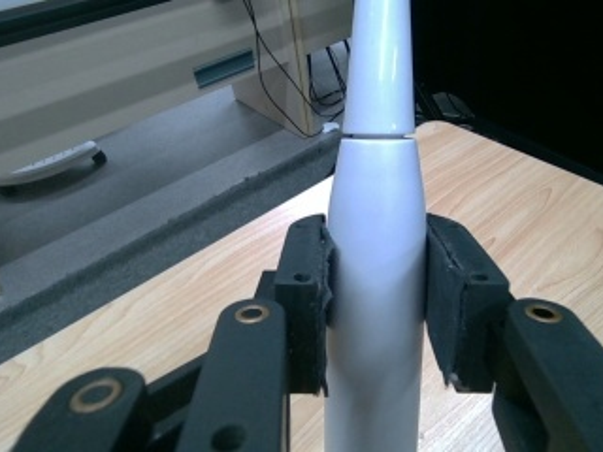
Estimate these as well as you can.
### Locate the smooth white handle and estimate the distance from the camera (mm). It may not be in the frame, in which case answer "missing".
<375, 283>, 90 mm

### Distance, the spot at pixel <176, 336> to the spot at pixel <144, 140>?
~1647 mm

